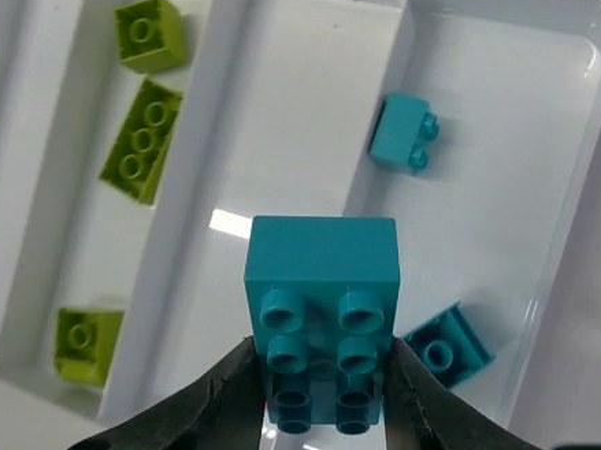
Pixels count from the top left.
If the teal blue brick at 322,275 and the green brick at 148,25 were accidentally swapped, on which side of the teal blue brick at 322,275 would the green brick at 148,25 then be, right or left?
Right.
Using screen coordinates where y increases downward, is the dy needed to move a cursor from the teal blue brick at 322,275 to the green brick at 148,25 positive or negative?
Negative.
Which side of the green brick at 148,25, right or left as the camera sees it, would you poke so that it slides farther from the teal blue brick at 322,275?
Right.
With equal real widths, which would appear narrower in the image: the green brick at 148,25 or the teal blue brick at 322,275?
The green brick.
